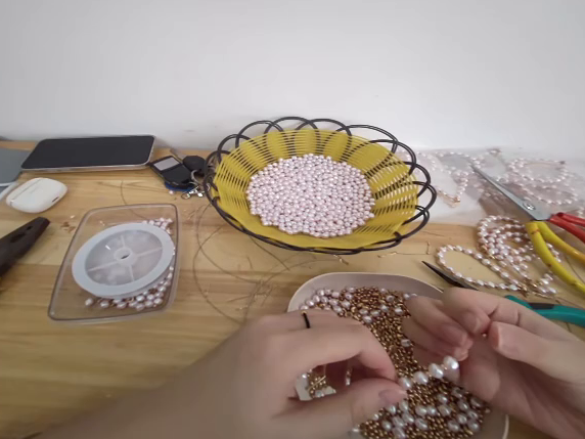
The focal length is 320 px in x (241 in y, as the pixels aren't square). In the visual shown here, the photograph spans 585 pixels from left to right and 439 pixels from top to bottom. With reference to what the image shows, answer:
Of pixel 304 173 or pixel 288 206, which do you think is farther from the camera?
pixel 304 173

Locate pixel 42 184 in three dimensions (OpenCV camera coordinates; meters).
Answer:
(-0.265, -0.048, 0.313)

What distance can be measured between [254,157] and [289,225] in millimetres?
110

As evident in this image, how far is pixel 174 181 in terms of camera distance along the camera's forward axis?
1.115ft

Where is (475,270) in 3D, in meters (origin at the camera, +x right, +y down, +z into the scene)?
(0.162, 0.055, 0.326)

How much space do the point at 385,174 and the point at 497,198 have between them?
127 mm

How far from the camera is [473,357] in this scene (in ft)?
0.77

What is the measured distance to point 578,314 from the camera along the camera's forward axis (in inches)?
11.66

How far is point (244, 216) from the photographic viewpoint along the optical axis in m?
0.30

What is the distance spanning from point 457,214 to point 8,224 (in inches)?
18.23

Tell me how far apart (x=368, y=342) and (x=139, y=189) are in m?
0.29

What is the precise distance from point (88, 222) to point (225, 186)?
136 millimetres

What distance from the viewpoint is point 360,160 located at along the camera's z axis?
0.36 meters

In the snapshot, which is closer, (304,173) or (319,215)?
(319,215)

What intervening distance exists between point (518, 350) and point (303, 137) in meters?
0.28

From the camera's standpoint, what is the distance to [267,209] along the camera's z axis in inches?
12.54

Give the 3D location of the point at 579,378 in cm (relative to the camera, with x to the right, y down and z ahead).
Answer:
(13.7, 9.7, 19.8)

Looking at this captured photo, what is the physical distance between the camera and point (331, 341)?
0.18 m

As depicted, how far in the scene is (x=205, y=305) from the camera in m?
0.28

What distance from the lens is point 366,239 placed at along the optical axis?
27.8 cm
